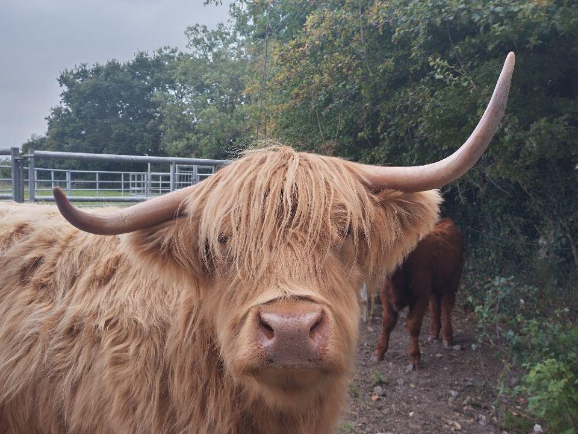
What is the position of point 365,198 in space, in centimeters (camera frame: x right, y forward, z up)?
(29, 173, 7)

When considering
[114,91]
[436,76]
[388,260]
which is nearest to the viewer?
[388,260]

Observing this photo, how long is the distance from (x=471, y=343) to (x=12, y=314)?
17.3 feet

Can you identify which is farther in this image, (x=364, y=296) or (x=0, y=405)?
(x=364, y=296)

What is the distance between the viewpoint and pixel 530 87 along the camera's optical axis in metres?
4.29

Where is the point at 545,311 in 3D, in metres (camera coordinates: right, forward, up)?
(2.65, 4.84, -0.97)

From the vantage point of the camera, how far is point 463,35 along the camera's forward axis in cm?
463

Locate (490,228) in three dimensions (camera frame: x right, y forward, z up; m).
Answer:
(2.66, 6.16, -0.15)

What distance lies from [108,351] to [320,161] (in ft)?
3.74

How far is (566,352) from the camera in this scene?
3681 millimetres

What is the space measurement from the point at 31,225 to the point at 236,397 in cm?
156

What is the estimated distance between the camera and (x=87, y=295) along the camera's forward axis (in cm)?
202

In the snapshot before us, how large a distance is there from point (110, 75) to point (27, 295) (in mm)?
35949

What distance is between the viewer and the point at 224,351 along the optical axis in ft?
5.08

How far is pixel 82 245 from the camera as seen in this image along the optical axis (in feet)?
7.24

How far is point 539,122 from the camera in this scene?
3917mm

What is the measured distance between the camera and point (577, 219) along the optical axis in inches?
191

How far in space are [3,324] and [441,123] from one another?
4.09m

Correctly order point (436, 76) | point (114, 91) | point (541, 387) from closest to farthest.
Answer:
point (541, 387) < point (436, 76) < point (114, 91)

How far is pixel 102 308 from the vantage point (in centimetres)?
195

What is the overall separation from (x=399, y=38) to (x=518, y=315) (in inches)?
118

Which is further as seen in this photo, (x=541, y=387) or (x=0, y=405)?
(x=541, y=387)

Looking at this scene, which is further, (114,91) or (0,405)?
(114,91)
